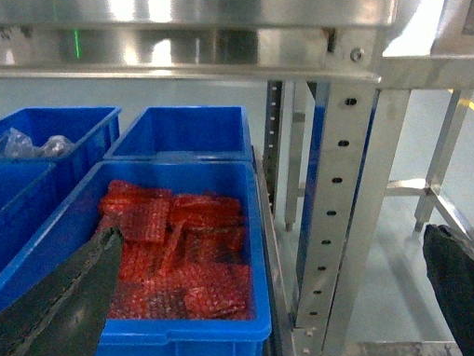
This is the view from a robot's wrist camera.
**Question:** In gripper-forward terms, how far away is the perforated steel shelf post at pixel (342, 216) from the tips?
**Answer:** Approx. 29.7 cm.

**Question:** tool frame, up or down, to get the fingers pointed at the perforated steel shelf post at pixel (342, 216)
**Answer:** Down.

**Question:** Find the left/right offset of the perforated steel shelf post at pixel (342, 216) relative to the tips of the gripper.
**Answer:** 12.0 cm to the right.

